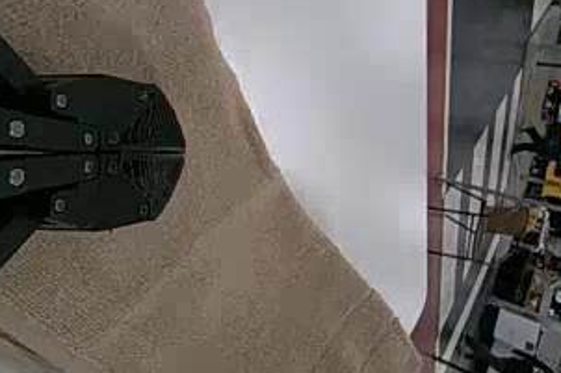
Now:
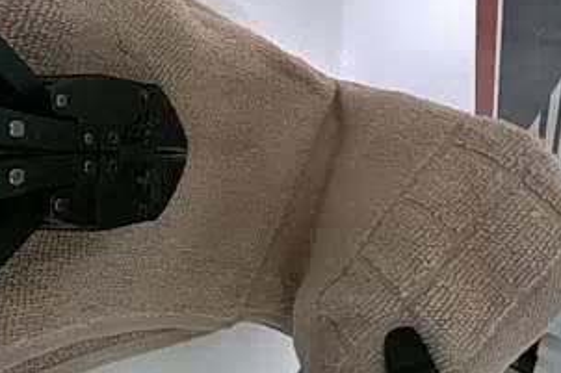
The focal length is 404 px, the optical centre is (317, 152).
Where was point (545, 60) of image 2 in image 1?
[491, 77]
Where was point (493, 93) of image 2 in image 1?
[443, 112]
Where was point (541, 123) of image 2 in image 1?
[488, 140]
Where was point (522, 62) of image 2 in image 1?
[470, 78]
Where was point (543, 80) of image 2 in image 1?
[490, 96]
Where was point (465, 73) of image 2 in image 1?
[416, 74]
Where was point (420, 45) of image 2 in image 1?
[376, 44]
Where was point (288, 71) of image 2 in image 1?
moved
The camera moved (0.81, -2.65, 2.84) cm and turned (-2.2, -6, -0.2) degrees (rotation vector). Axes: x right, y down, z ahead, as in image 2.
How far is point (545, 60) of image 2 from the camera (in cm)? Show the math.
In image 1: (491, 77)
Lens distortion: small
Without the rotation = (491, 77) rotated by (2.2, 6, 0.2) degrees = (546, 57)
Shift in y = 57 − 60 = -3 px, too small to triangulate
Depth ≈ 422.4 cm
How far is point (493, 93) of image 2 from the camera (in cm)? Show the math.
In image 1: (443, 112)
Lens distortion: small
Without the rotation = (443, 112) rotated by (2.2, 6, 0.2) degrees = (492, 95)
Shift in y = 95 − 93 = 2 px, too small to triangulate
Depth ≈ 325.1 cm
